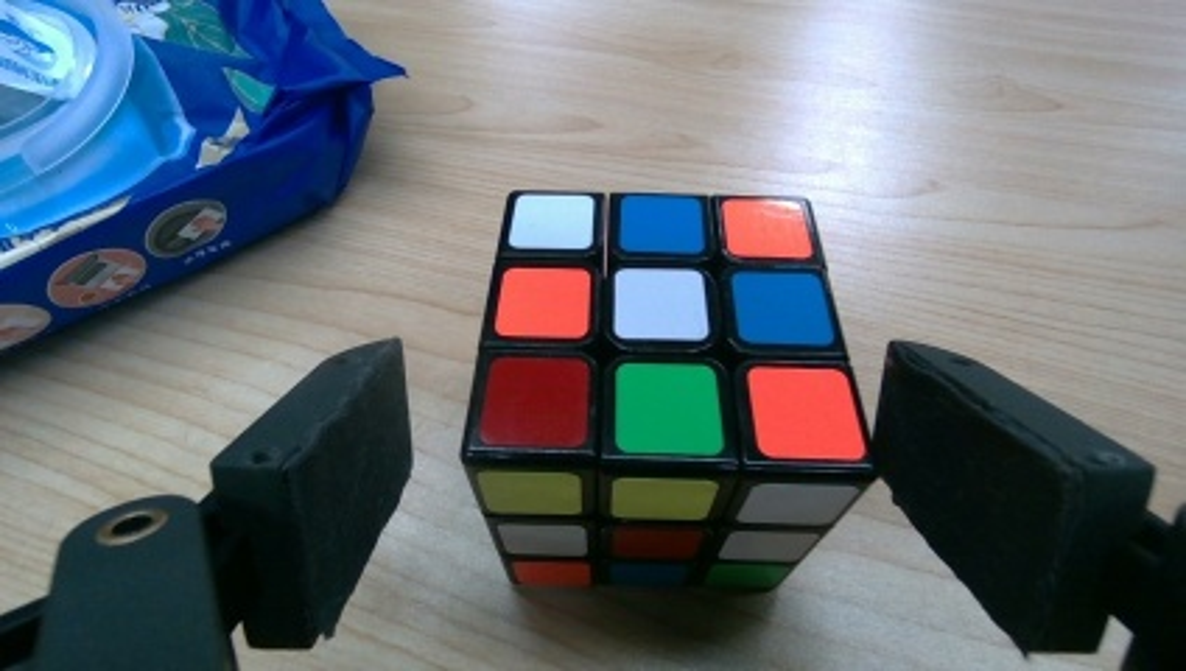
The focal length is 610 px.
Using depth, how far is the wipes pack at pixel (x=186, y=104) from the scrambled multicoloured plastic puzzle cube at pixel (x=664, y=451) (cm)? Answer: About 17.8 centimeters.
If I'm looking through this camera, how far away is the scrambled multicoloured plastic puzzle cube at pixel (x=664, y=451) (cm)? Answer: About 7.1 centimeters.
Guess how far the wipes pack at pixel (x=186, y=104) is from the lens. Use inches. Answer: About 6.7 inches.
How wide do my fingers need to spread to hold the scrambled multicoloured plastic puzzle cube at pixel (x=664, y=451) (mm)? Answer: About 47 millimeters.
